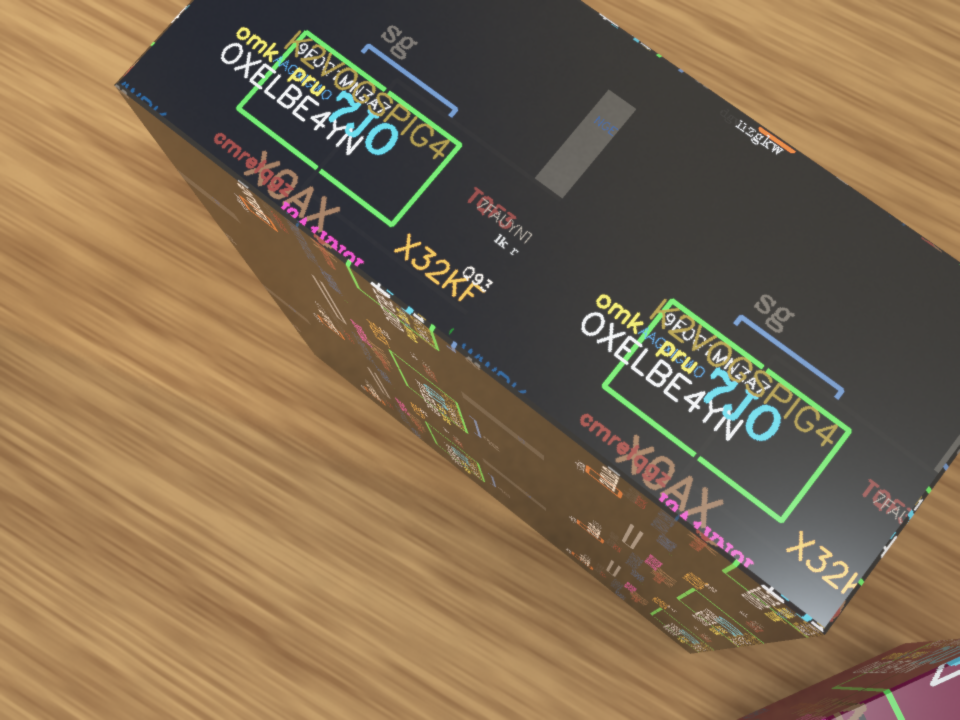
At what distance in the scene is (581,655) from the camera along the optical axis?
390mm

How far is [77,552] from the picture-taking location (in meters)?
0.41

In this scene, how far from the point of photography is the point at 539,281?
0.695 ft

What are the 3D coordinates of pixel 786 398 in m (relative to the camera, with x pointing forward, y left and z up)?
(0.205, -0.049, -0.006)

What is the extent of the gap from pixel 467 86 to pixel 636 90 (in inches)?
1.14

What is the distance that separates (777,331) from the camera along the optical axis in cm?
20.8

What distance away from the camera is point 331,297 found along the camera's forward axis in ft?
0.87

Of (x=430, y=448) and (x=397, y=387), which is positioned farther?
(x=430, y=448)

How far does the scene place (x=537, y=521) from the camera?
36.9 centimetres

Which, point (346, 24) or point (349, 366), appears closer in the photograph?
point (346, 24)

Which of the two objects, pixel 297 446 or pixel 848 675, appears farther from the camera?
pixel 297 446

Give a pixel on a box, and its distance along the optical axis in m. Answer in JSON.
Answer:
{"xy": [581, 288], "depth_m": 0.211}

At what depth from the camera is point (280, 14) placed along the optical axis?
22.6 centimetres

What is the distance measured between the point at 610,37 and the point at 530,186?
0.100 feet

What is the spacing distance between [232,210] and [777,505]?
0.12 m

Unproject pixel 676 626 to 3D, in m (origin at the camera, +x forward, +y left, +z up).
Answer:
(0.346, -0.053, -0.072)

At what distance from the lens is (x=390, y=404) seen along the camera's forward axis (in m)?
0.38

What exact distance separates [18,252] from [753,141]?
296 millimetres
